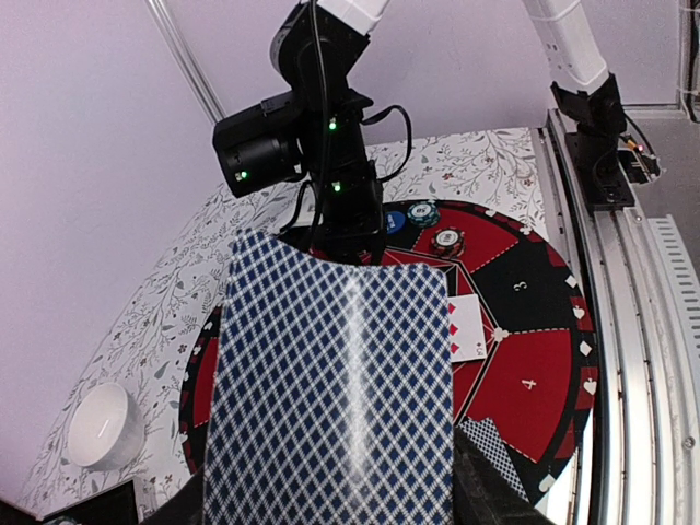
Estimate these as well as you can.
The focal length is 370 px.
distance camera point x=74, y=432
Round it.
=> 35cm
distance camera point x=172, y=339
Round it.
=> 51cm
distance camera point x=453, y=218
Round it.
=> 48cm
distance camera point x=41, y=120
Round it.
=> 46cm
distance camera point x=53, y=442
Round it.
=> 43cm
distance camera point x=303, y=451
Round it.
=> 7cm
